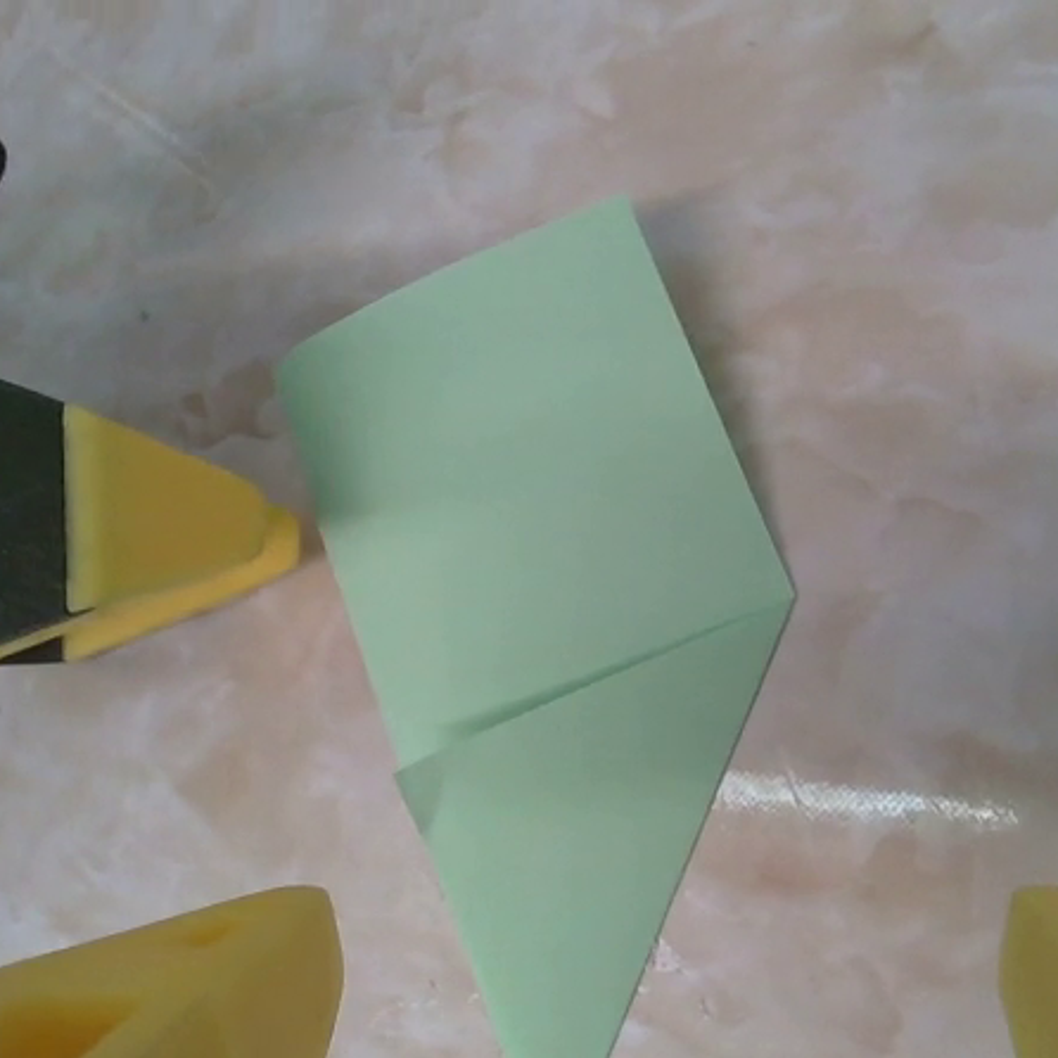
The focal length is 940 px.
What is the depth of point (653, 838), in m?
0.200
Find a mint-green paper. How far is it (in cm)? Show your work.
Pixel: (563, 582)
Edges: (394, 744), (790, 591)
Size in the image = sqrt((790 - 394)^2 + (744 - 591)^2) = 425 px
True size: about 10.2 cm
Depth = focal length * true size / size in the image = 940 * 10.2 / 425 = 22.6 cm
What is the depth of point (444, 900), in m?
0.217
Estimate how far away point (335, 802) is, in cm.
23.6
